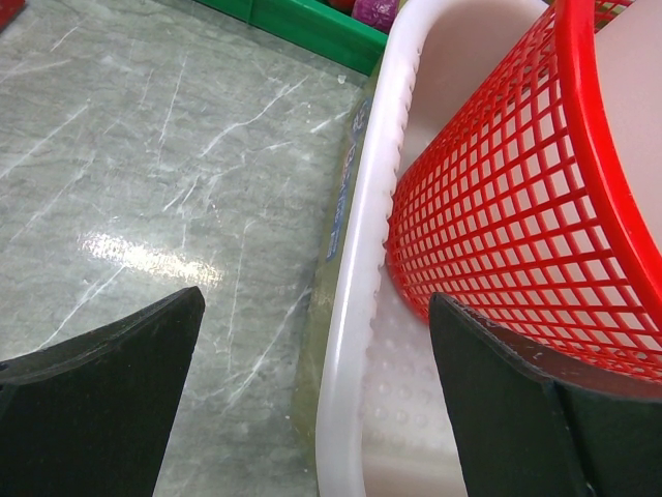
1. What's the spacing between the jaw tips and the container located at (306, 23)?
About 29.8cm straight-line.
2. the white tub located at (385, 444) or the red basket located at (515, 220) closer to fingers
Closer one's the red basket.
